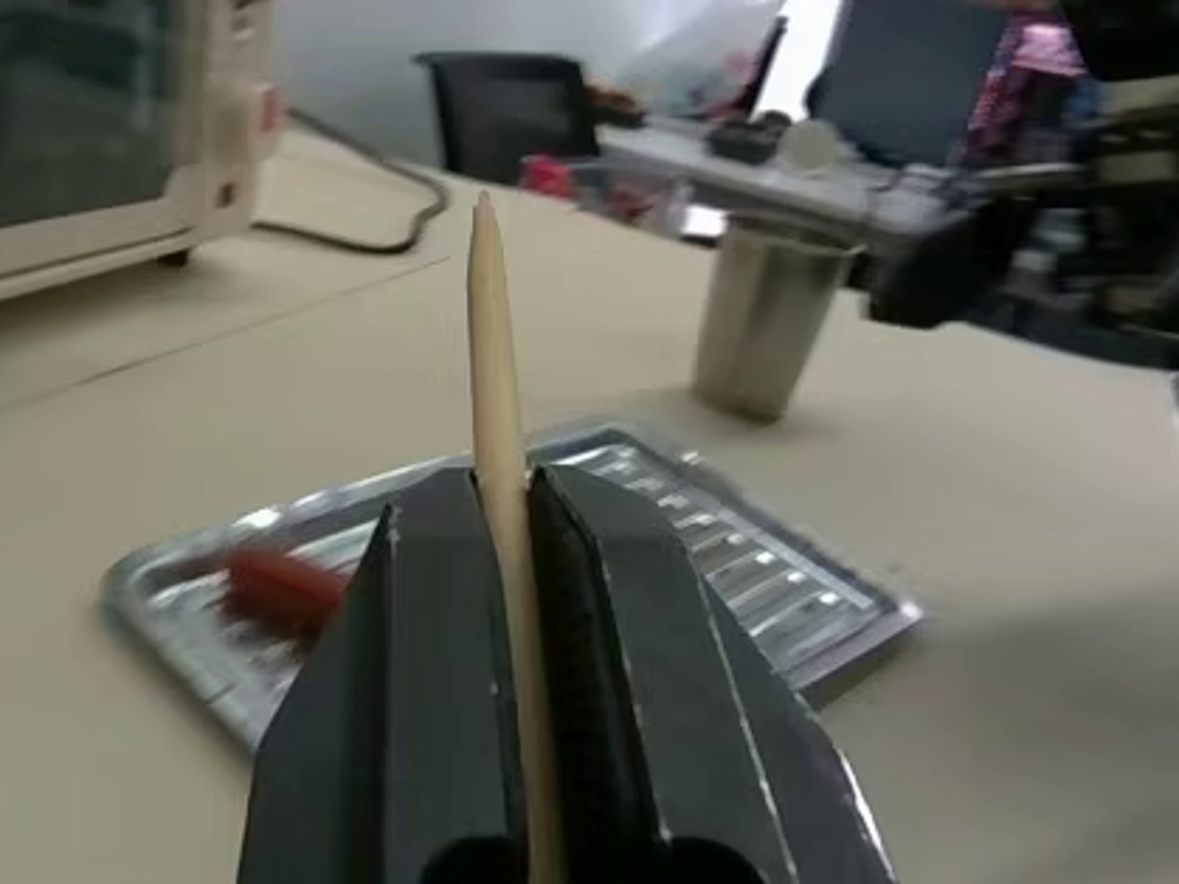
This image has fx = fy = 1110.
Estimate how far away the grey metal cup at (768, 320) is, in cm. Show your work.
Real size ≈ 5.2 cm
Edges: (706, 300), (816, 336)
Size in pixels = √((816 − 706)² + (336 − 300)²) = 116 px
Depth = focal length × real size ÷ size in pixels = 1110 × 5.2 ÷ 116 = 49.8 cm
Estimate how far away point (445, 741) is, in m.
0.063
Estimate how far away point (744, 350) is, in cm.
50.9
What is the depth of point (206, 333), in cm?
52.7
